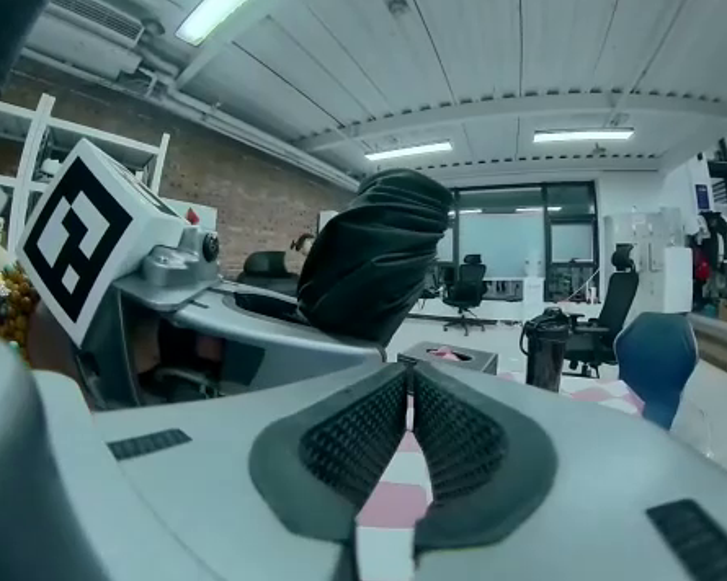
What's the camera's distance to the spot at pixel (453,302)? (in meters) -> 3.689m
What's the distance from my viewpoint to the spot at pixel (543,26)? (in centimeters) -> 88.1cm
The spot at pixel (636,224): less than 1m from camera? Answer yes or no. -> no
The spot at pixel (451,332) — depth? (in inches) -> 149.3in
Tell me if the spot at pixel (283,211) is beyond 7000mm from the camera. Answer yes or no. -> no
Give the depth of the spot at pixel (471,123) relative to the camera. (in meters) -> 2.546m
